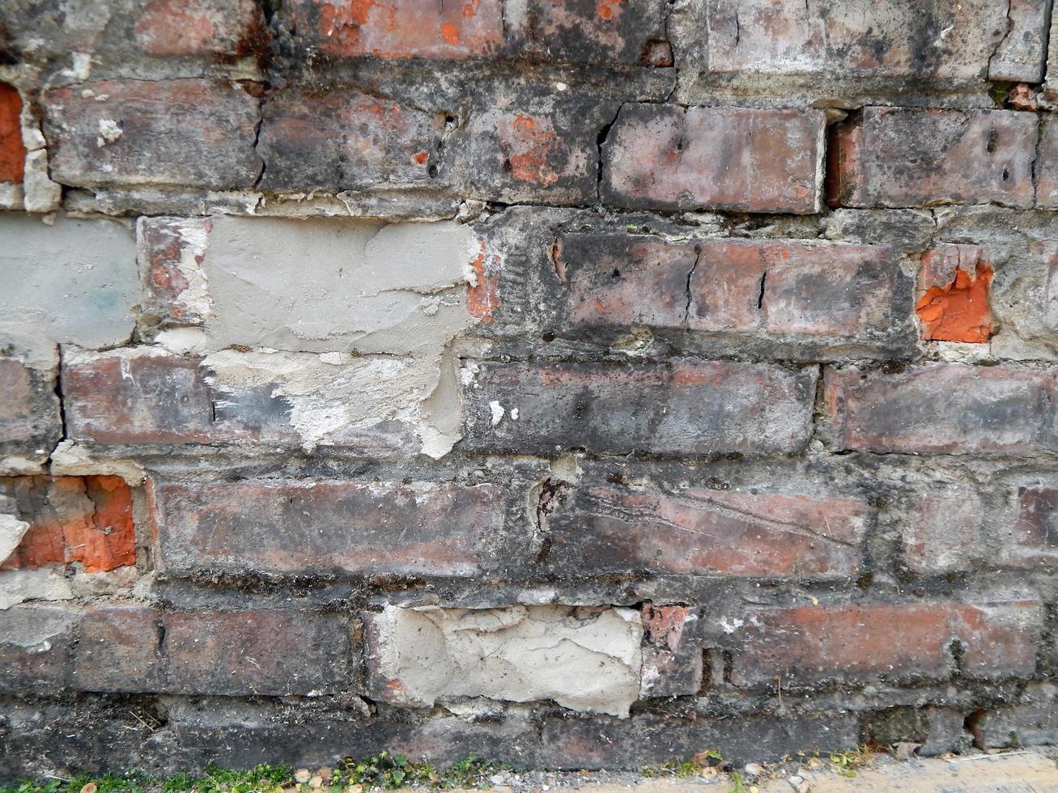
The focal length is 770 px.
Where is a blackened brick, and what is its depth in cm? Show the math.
Position in the image: (327, 527)
Opposite edges: (155, 527), (502, 524)
Apparent size = √((502 − 155)² + (527 − 524)²) = 347 px
Real size ≈ 21.9 cm
Depth = focal length × real size ÷ apparent size = 770 × 21.9 ÷ 347 = 48.6 cm
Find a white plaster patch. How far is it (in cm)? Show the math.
Position in the image: (508, 655)
Opposite edges: (372, 652), (641, 659)
Apparent size = √((641 − 372)² + (659 − 652)²) = 269 px
Real size ≈ 17.7 cm
Depth = focal length × real size ÷ apparent size = 770 × 17.7 ÷ 269 = 50.7 cm
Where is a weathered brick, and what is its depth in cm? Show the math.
Position in the image: (240, 399)
Opposite edges: (65, 396), (424, 396)
Apparent size = 424 − 65 = 359 px
Real size ≈ 22.1 cm
Depth = focal length × real size ÷ apparent size = 770 × 22.1 ÷ 359 = 47.4 cm
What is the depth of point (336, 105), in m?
0.454
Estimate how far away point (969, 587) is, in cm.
50.4
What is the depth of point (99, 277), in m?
0.468
